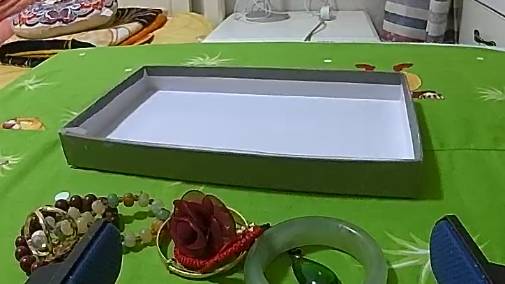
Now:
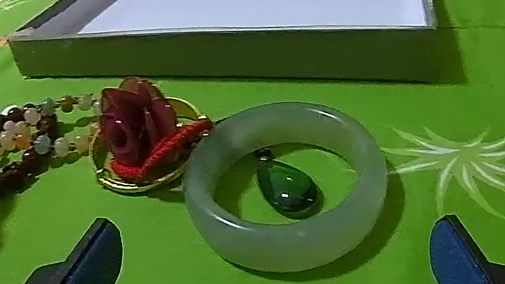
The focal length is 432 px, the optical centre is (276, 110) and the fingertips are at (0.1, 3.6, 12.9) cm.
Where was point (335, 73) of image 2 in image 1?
[341, 190]
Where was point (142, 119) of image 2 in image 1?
[208, 224]
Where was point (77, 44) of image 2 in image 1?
[127, 147]
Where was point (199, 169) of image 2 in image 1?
[256, 263]
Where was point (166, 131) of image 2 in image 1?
[227, 234]
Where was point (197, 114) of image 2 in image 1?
[243, 220]
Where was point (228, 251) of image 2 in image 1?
out of view
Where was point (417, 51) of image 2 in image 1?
[406, 178]
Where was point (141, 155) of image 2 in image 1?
[208, 252]
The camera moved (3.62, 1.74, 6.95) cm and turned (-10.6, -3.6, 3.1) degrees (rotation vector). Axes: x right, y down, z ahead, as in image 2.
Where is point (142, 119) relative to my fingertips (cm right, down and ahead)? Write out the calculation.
In image 1: (208, 224)
Lens distortion: small
With the camera's turn undone = (208, 224) rotated by (10.6, 3.6, -3.1) degrees = (241, 144)
Parallax in x = 241 − 142 = 99 px
Pixels from centre = 241 − 276 = -35 px
Depth = (focal length × move right − pixels from centre × move ahead) ÷ parallax = (432 × 3.62 − (-35) × 6.95) ÷ 99 = (1563.84 − (-243.25)) ÷ 99 = 1807.09 ÷ 99 = 18.3 cm
Right of the camera ≈ -5.9 cm
Down from the camera ≈ 0.4 cm
Offset = (right, down, depth) − fingertips = (-5.9, 0.4, 18.3) − (0.1, 3.6, 12.9) = (-6.0, -3.2, 5.4) cm
Between the fingers? no
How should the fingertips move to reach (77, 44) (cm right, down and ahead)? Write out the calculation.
In image 1: (127, 147)
Lens distortion: too large to triangulate
Estimated depth ≈ 25.5 cm
Right of the camera ≈ -12.9 cm
Down from the camera ≈ -4.3 cm
Offset = (right, down, depth) − fingertips = (-12.9, -4.3, 25.5) − (0.1, 3.6, 12.9) = (-13.0, -7.9, 12.6) cm
Between the fingers? no
